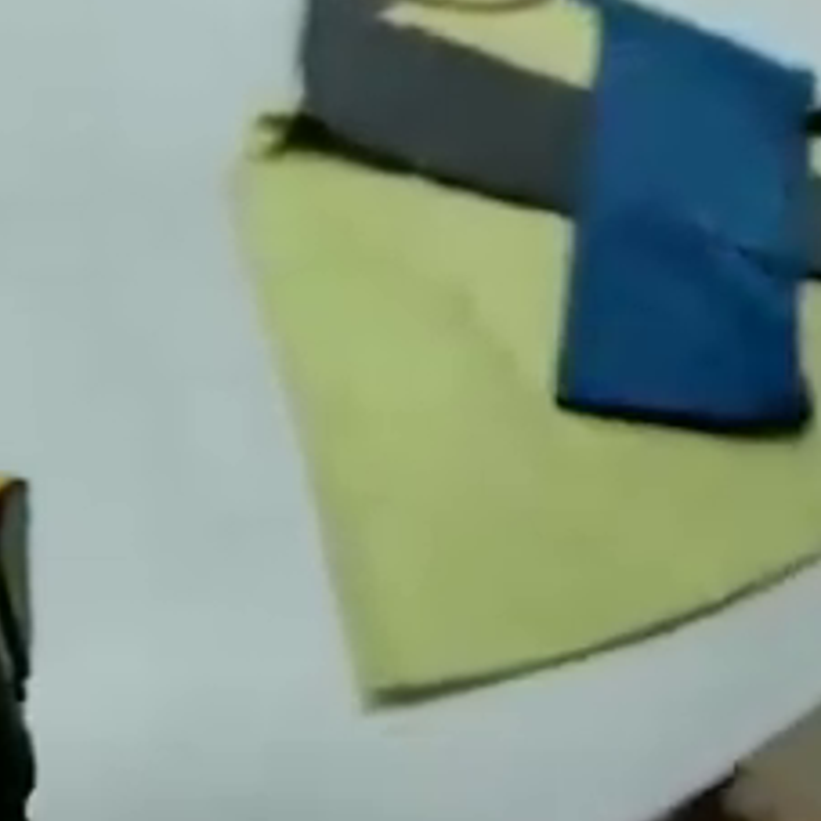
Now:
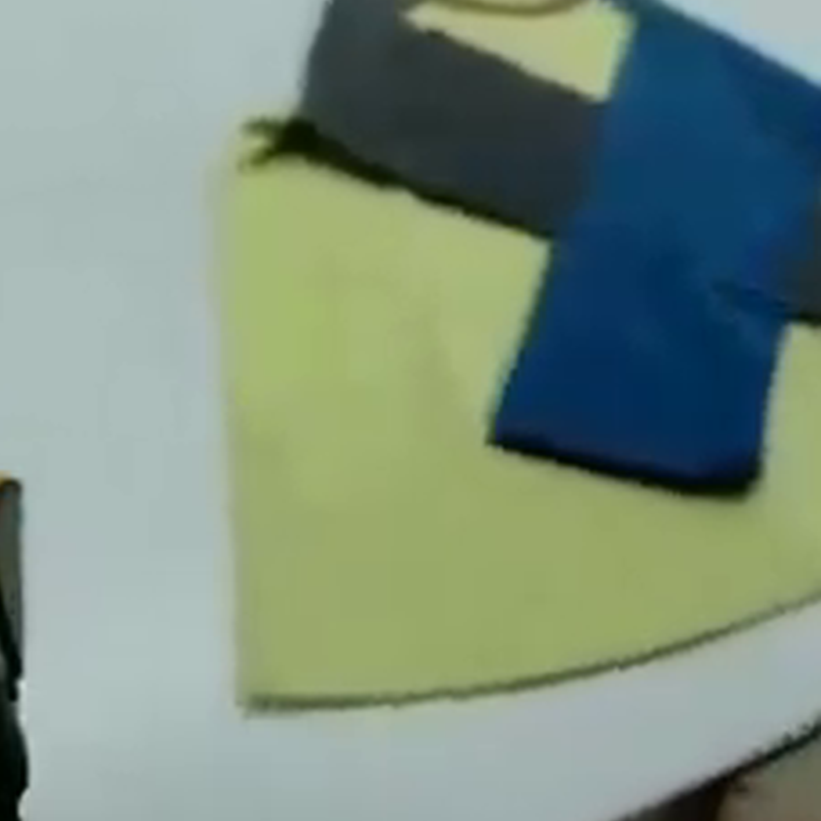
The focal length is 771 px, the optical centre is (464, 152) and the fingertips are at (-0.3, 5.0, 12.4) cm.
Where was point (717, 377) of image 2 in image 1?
[752, 334]
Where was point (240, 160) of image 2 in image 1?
[254, 154]
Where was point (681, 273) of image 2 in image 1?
[702, 241]
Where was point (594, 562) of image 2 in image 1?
[675, 509]
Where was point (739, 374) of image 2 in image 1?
[770, 329]
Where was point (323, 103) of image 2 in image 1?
[325, 98]
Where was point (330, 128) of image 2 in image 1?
[337, 122]
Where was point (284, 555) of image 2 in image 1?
[376, 531]
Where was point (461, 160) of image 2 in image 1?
[469, 148]
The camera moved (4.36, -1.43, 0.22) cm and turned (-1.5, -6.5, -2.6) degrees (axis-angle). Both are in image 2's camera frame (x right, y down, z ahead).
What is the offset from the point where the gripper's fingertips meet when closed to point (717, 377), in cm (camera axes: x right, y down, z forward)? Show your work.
In image 1: (752, 334)
Lens distortion: noticeable, but triangulation still works here
Corrected for the turn = (752, 334) rotated by (1.5, 6.5, 2.6) degrees = (846, 337)
Disparity in x = 846 − 717 = 129 px
Pixels from centre = 846 − 464 = 382 px
Depth = (focal length × move right − pixels from centre × move ahead) ÷ disparity = (771 × 4.36 − 382 × 0.22) ÷ 129 = (3361.56 − 84.04) ÷ 129 = 3277.52 ÷ 129 = 25.4 cm
Right of the camera ≈ 9.0 cm
Down from the camera ≈ 8.0 cm
From the fingertips = (right, down, depth) − fingertips = (9.0, 8.0, 25.4) − (-0.3, 5.0, 12.4) = (9.3, 3.0, 13.0) cm
Is that point where the fingertips would close? no
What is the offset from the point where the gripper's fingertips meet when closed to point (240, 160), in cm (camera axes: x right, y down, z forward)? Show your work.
In image 1: (254, 154)
Lens distortion: small
Corrected for the turn = (254, 154) rotated by (1.5, 6.5, 2.6) degrees = (346, 127)
Disparity in x = 346 − 240 = 106 px
Pixels from centre = 346 − 464 = -118 px
Depth = (focal length × move right − pixels from centre × move ahead) ÷ disparity = (771 × 4.36 − (-118) × 0.22) ÷ 106 = (3361.56 − (-25.96)) ÷ 106 = 3387.52 ÷ 106 = 32.0 cm
Right of the camera ≈ -9.6 cm
Down from the camera ≈ 0.4 cm
From the fingertips = (right, down, depth) − fingertips = (-9.6, 0.4, 32.0) − (-0.3, 5.0, 12.4) = (-9.3, -4.6, 19.6) cm
Is that point where the fingertips would close? no
